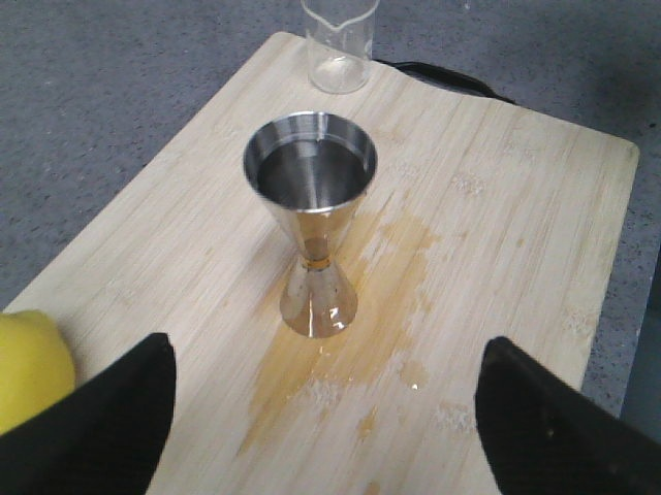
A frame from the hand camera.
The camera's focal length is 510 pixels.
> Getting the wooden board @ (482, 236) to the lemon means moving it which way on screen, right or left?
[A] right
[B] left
B
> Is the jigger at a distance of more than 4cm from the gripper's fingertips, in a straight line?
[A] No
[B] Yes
B
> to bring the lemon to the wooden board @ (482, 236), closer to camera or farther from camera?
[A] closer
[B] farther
B
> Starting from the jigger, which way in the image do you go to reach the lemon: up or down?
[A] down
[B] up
A
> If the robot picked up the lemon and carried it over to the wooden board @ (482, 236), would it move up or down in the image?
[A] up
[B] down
A
